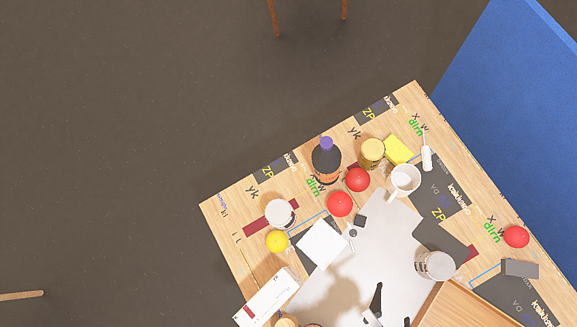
nearest pick (the spot at pixel [107, 99], the screwdriver at pixel [426, 154]) ... The screwdriver at pixel [426, 154].
depth reading for the block at pixel [360, 221] ... 102.5 cm.
distance camera to the jar at pixel [435, 266] ... 88.2 cm.
deeper of the spot at pixel [54, 247] and the spot at pixel [299, 161] ... The spot at pixel [54, 247].
farther from lens, the spot at pixel [383, 150] or the spot at pixel [364, 127] ... The spot at pixel [364, 127].
the spot at pixel [107, 99] → the block at pixel [360, 221] length ... 167.6 cm.
camera range to the spot at pixel [390, 161] ... 108.0 cm.
